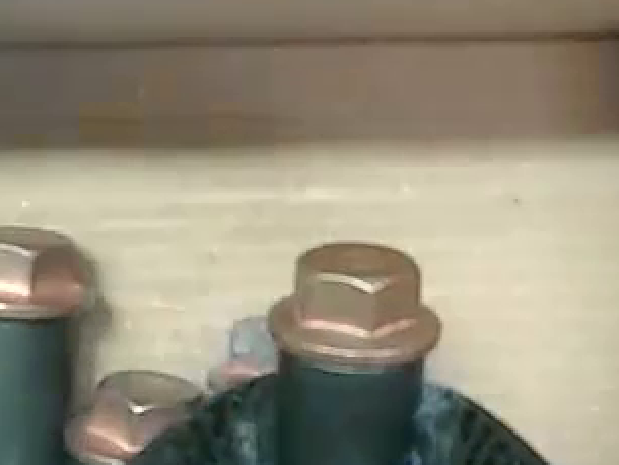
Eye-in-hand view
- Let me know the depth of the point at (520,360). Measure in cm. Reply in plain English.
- The range from the camera to the point at (520,360) is 13.9 cm.
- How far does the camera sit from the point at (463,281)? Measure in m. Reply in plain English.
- From the lens, the point at (463,281) is about 0.139 m away.
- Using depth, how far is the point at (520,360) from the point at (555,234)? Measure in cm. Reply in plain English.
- Straight-line distance, the point at (520,360) to the point at (555,234): 2.0 cm.
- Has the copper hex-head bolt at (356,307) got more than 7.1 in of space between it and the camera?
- no
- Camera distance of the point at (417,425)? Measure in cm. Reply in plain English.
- From the lens, the point at (417,425) is about 11.5 cm away.
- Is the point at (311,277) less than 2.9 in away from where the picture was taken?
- no
